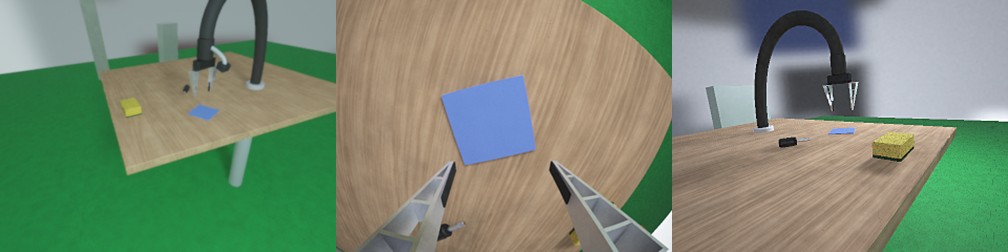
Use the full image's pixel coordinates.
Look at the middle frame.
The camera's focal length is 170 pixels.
The depth of the tile at column 491, row 120 is 19 centimetres.
Along the depth axis, the surface at column 631, row 181 lies beyond the surface at column 553, row 18 by 11 centimetres.
The screwdriver at column 447, row 229 lies at roughly 24 centimetres from the camera.
In this image, the depth of the surface at column 592, row 67 is roughly 18 centimetres.
Looking through the camera, the surface at column 647, row 87 is about 20 centimetres away.
In the comparison between the surface at column 448, row 217 and the surface at column 345, row 85, the closer to the camera is the surface at column 345, row 85.
Along the camera's viewing axis, the surface at column 355, row 38 is 14 centimetres out.
distance from the surface at column 345, row 85 to the tile at column 491, row 120 is roughly 22 centimetres
